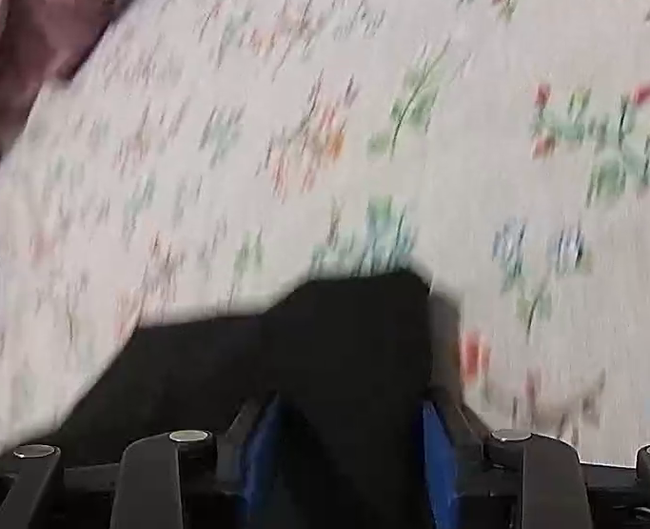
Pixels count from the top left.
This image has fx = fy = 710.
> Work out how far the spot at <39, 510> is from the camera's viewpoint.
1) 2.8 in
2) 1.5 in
1) 2.8 in
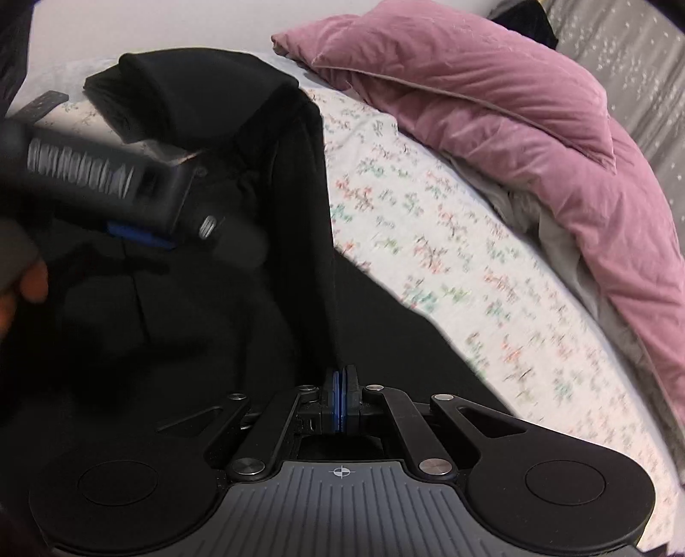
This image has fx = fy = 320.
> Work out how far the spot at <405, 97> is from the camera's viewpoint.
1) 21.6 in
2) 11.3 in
1) 21.6 in
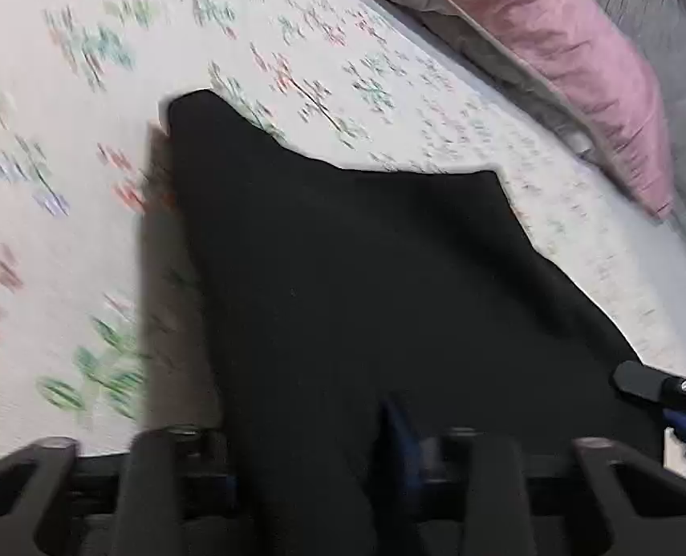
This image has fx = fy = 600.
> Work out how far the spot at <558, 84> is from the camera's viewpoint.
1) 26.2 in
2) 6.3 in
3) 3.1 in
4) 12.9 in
1) 26.2 in
